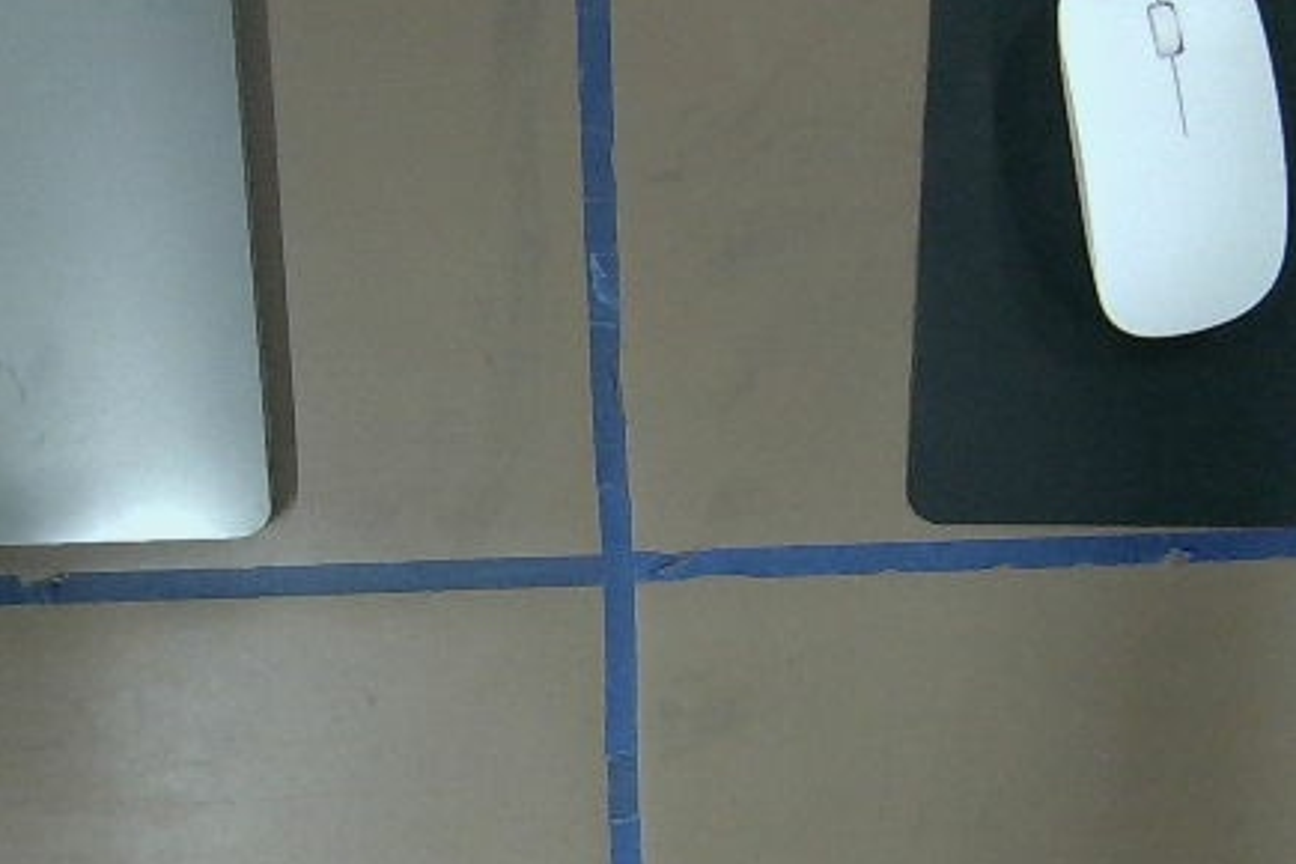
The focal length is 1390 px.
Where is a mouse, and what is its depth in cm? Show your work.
Location: (1169, 84)
Edge pixels: (1074, 151), (1281, 120)
Size in pixels = √((1281 - 1074)² + (151 - 120)²) = 209 px
True size ≈ 5.9 cm
Distance = focal length × true size / size in pixels = 1390 × 5.9 / 209 = 39.2 cm
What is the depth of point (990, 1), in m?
0.410
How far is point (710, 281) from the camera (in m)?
0.425
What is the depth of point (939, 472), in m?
0.435
